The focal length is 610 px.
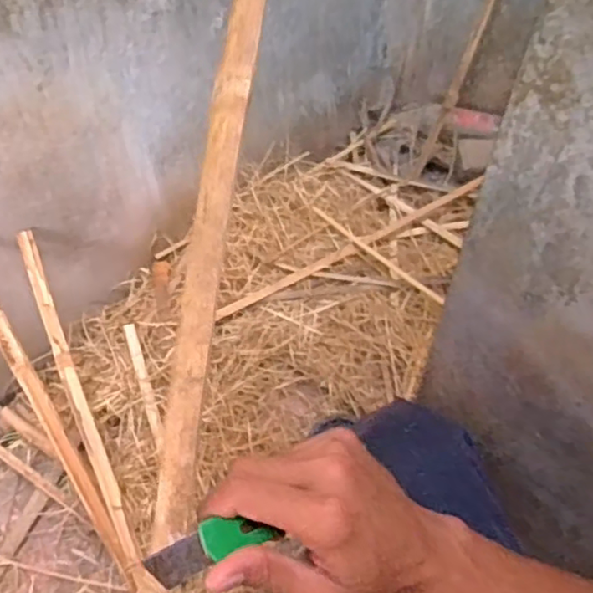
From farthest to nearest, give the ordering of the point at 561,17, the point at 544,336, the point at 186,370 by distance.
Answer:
the point at 544,336
the point at 561,17
the point at 186,370

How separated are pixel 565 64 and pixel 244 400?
2.618 ft

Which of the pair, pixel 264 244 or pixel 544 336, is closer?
pixel 544 336

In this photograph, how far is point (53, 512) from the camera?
102.6cm

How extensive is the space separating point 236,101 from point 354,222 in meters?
0.99

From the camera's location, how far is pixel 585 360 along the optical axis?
0.64 m

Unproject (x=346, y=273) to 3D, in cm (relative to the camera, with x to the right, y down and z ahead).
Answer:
(8.9, -5.1, 123.4)

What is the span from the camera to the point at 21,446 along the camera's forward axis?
1052 mm

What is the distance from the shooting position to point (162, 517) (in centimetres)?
31.7

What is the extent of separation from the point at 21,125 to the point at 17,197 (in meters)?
0.12

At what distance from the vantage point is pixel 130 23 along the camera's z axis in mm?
865

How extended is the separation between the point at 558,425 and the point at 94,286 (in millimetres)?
779

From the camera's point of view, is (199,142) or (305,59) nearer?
(199,142)

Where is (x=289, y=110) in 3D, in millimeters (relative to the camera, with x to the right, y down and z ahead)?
(-21, -402, 1295)

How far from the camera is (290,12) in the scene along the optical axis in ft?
3.67

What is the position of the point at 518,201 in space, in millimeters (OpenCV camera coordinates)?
(194, -89, 582)

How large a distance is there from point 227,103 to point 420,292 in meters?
0.91

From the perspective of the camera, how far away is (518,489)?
2.841 feet

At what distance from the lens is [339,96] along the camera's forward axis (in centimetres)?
140.6

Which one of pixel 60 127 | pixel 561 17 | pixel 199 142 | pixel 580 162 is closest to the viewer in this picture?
pixel 561 17

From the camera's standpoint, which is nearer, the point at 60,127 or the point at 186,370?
the point at 186,370

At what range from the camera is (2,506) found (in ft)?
3.40

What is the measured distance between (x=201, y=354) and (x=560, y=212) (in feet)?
1.24
